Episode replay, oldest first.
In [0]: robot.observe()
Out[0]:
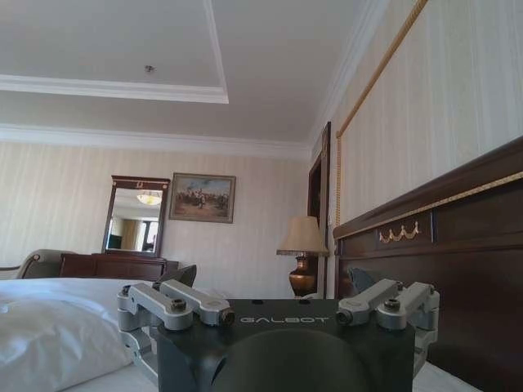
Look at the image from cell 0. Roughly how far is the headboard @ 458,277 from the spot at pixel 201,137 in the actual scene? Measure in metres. 3.67
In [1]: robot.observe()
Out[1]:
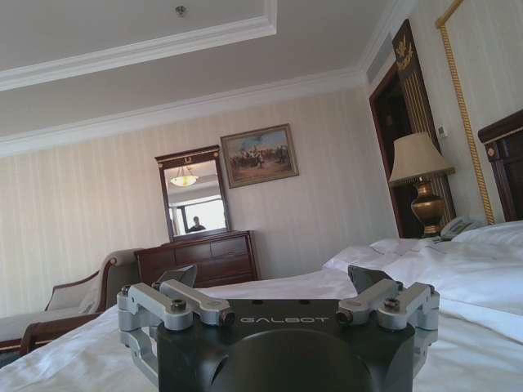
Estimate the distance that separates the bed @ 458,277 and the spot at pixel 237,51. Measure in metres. 2.77
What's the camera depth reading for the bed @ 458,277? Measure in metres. 0.63
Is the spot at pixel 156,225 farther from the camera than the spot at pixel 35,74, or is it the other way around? spot at pixel 156,225
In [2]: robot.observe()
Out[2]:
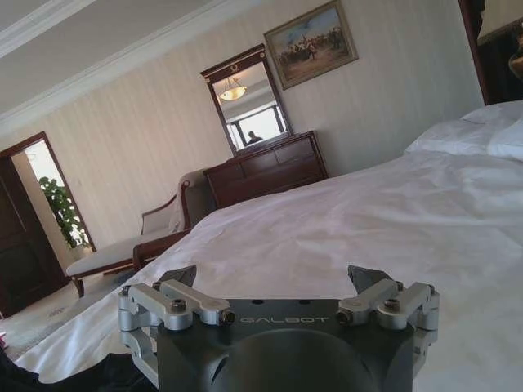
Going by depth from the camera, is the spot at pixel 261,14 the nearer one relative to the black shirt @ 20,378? No
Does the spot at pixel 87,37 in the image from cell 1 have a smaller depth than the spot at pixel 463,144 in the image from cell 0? No
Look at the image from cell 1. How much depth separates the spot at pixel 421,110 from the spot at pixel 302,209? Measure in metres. 1.07
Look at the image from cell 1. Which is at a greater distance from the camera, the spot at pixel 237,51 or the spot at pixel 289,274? spot at pixel 289,274
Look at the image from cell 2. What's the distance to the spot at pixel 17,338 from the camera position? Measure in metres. 2.92
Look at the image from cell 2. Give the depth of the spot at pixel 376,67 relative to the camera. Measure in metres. 3.11
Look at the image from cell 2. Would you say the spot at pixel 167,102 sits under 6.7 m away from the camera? Yes
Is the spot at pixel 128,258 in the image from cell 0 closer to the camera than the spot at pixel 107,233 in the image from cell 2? Yes
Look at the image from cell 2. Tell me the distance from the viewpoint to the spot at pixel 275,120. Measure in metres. 3.40
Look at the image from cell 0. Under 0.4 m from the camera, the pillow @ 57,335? No
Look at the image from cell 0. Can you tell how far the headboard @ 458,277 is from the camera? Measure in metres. 0.84
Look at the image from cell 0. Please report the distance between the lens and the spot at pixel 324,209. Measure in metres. 2.90
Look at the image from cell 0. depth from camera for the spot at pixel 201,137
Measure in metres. 4.14
